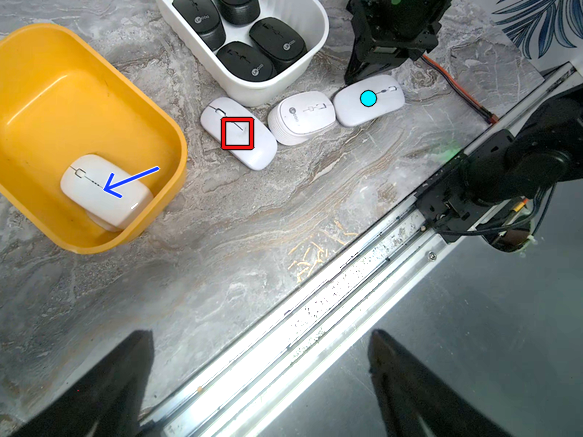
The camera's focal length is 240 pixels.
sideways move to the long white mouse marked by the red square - left by 1.2 inches
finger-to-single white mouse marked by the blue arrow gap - 10.5 inches
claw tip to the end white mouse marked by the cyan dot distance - 14.5 inches
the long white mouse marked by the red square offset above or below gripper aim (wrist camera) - up by 1.0 inches
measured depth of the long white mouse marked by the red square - 12.6 inches
